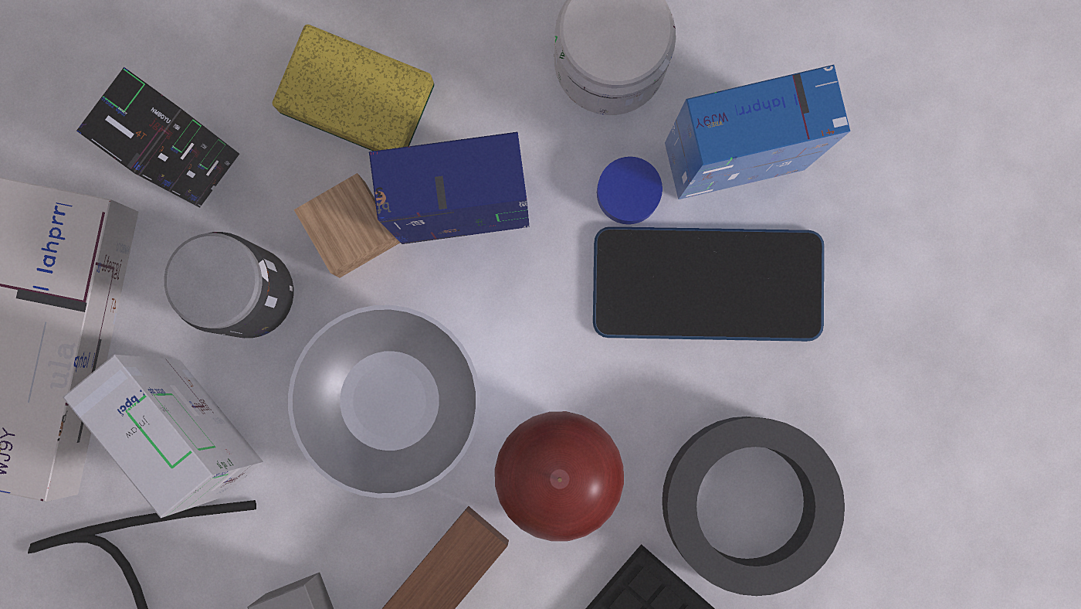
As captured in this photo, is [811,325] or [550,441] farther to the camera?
[811,325]

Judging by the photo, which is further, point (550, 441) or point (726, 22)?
point (726, 22)

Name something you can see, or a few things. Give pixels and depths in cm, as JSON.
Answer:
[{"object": "jar", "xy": [228, 286], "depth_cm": 96.6}]

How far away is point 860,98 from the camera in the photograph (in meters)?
1.098

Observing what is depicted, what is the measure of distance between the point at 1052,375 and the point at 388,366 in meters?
0.446

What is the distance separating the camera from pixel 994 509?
42.65 inches

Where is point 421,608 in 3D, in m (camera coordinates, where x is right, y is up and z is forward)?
(-0.076, -0.195, 1.040)

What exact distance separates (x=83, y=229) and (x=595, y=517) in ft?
1.216

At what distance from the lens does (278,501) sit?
3.559 ft

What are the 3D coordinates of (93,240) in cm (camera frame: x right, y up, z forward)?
(-28.2, 4.0, 102.2)

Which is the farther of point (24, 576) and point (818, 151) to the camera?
point (24, 576)

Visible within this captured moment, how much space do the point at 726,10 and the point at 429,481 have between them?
375 millimetres

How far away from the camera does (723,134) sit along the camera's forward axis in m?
0.929

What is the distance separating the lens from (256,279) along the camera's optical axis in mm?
967

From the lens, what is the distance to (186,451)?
91.9 cm

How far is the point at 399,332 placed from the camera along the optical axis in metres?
1.076

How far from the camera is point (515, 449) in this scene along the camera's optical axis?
102.3cm

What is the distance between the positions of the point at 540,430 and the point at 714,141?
22.0 cm
